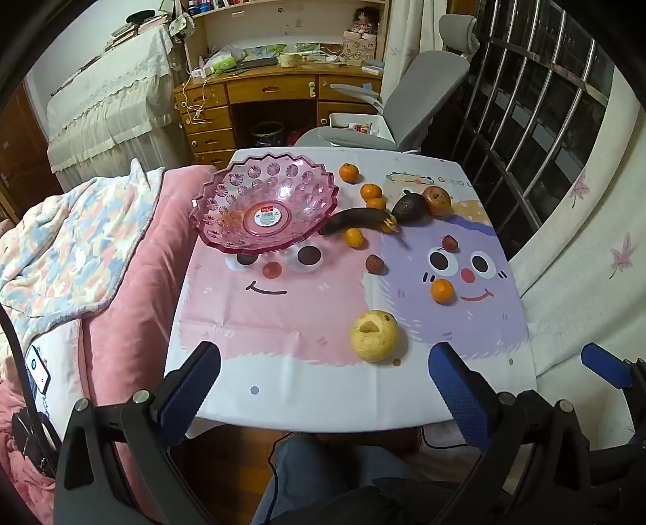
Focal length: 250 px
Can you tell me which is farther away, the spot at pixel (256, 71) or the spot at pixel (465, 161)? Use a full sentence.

In terms of distance to the camera, between the spot at pixel (256, 71) and the spot at pixel (465, 161) the larger belongs to the spot at pixel (256, 71).

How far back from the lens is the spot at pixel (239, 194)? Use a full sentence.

In this image, the depth of the spot at pixel (239, 194) is roughly 49.6 cm.

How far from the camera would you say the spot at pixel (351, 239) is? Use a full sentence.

From the viewpoint of this photo, the spot at pixel (351, 239) is 43.4 cm away.

